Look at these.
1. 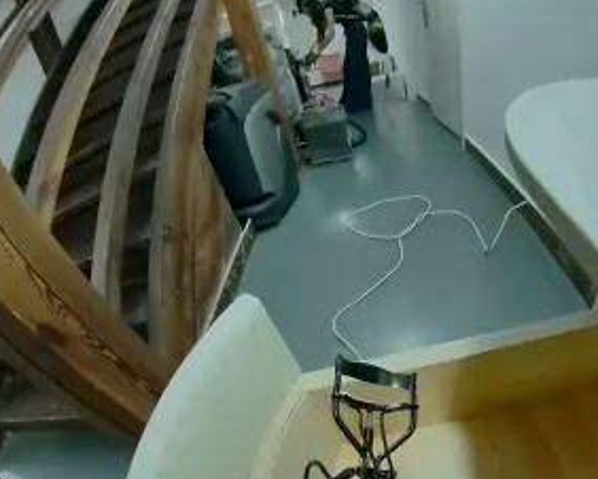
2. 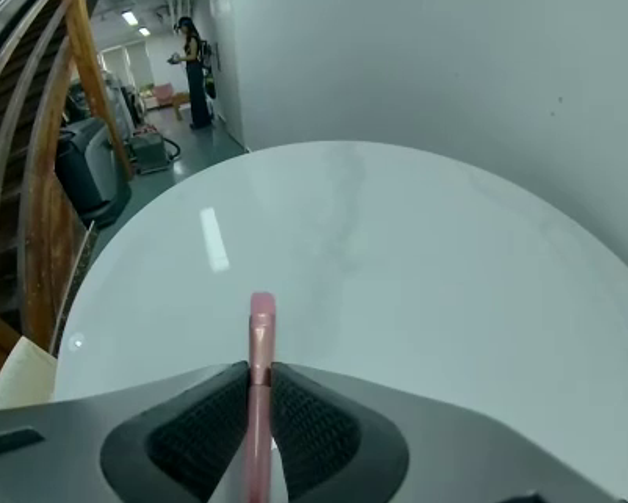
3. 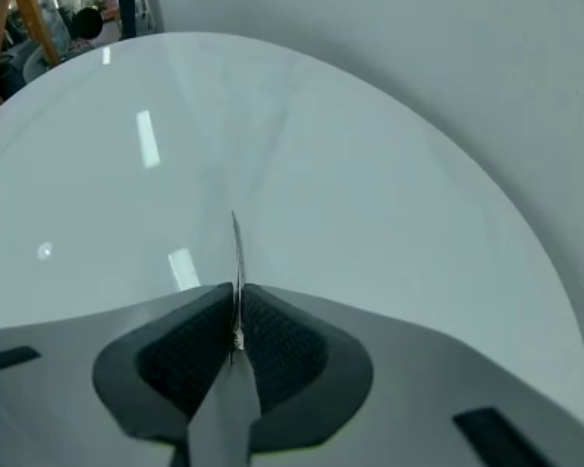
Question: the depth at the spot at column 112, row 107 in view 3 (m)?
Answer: Approx. 0.2 metres.

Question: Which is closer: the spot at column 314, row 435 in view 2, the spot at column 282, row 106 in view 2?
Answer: The spot at column 314, row 435 in view 2.

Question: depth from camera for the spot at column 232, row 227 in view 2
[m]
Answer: Approx. 0.2 metres.

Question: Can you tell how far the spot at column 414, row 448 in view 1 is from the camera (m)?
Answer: Approx. 0.2 metres.

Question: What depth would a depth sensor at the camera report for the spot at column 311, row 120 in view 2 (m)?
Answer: Approx. 1.0 metres.

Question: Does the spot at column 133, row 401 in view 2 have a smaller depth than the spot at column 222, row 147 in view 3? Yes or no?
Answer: Yes.

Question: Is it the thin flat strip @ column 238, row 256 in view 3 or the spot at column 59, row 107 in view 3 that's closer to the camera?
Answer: The thin flat strip @ column 238, row 256 in view 3.

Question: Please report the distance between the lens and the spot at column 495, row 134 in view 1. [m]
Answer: Approx. 1.6 metres.

